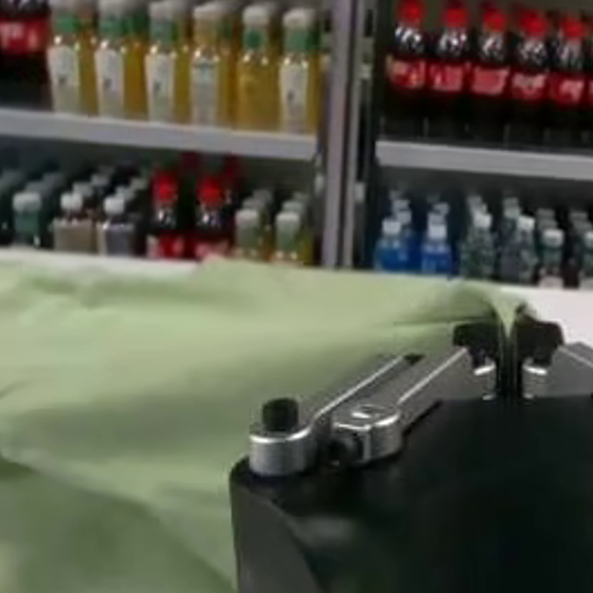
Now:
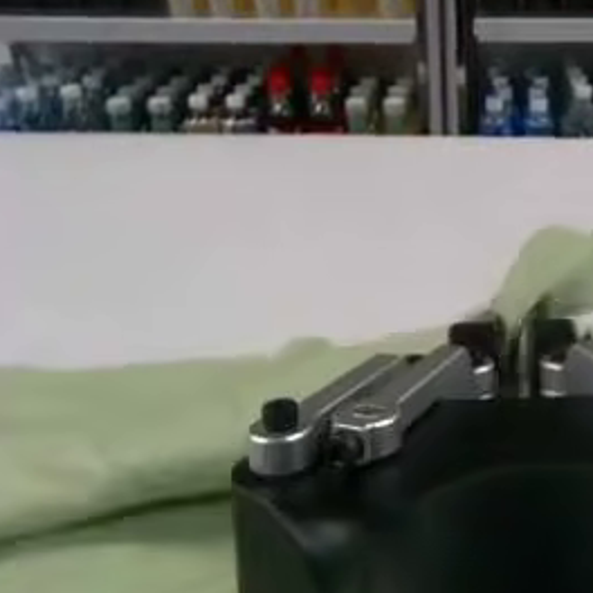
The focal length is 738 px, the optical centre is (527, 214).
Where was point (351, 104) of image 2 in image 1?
[242, 217]
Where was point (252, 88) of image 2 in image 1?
[135, 192]
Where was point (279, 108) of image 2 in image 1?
[162, 216]
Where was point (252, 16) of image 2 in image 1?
[143, 120]
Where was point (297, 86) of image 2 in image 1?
[185, 193]
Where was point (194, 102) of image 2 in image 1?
[67, 201]
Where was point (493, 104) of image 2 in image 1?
[390, 227]
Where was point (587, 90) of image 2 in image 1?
[486, 220]
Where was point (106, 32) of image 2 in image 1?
out of view
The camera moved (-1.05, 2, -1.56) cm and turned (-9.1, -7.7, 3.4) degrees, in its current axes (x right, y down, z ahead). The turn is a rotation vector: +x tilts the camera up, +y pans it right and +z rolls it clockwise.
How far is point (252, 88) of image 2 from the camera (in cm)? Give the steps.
Same point in image 1: (135, 192)
Lens distortion: small
Corrected for the turn = (135, 192) rotated by (9.1, 7.7, -3.4) degrees = (246, 97)
Shift in y = 97 - 88 = 9 px, too small to triangulate
Depth ≈ 139.1 cm
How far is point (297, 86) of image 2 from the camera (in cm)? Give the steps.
Same point in image 1: (185, 193)
Lens distortion: small
Corrected for the turn = (185, 193) rotated by (9.1, 7.7, -3.4) degrees = (291, 95)
Shift in y = 95 - 86 = 9 px, too small to triangulate
Depth ≈ 135.2 cm
